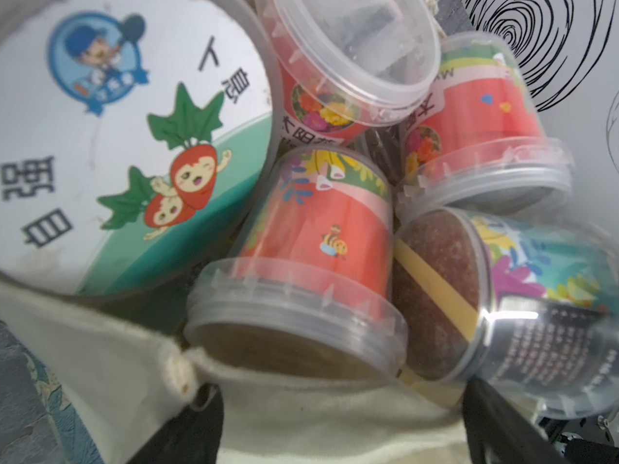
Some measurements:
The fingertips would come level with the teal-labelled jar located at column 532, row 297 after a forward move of 0.4 in.
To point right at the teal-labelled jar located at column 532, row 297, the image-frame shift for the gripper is up.
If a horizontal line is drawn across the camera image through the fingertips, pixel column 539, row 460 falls below it.
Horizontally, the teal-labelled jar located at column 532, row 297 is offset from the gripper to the right.
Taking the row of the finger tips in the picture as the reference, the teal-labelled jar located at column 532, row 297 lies above it.
